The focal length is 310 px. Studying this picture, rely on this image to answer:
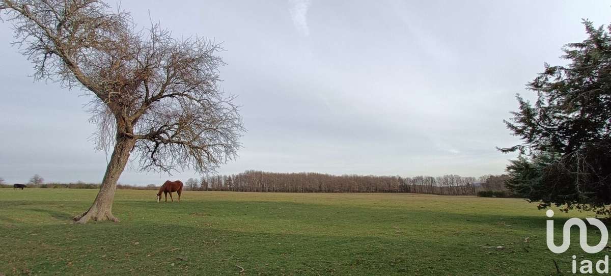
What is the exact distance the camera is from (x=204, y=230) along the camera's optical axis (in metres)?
13.1

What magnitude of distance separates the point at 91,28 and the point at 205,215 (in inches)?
476

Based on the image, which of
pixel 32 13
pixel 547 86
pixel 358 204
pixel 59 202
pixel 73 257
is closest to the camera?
pixel 73 257

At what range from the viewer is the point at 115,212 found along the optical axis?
63.5 ft

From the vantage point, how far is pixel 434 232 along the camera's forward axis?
13.4 metres

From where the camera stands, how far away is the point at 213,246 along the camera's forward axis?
988cm

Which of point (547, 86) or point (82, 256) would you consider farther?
point (547, 86)

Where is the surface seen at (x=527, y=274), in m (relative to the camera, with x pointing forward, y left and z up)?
(6.67, -4.74, -2.93)

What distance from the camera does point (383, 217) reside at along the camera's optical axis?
20.4m

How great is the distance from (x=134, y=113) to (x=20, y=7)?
5.81 metres

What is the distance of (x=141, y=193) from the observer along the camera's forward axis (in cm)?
5850

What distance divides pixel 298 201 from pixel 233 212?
1800 cm

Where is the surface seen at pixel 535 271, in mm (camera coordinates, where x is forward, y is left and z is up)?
(6867, -5077, -2945)

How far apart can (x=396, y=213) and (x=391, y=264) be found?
55.7 ft

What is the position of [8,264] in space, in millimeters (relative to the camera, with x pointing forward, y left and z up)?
(7449, 7102, -3025)

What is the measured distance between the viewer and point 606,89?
13.8m

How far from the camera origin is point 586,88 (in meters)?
15.0

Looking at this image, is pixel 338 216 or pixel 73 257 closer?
pixel 73 257

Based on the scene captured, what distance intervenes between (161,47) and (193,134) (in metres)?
4.43

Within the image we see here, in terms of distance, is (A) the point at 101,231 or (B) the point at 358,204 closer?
(A) the point at 101,231

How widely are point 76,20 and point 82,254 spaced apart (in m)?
10.3

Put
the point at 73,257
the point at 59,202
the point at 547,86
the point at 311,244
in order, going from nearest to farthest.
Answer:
the point at 73,257 < the point at 311,244 < the point at 547,86 < the point at 59,202

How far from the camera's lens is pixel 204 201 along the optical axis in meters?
32.3
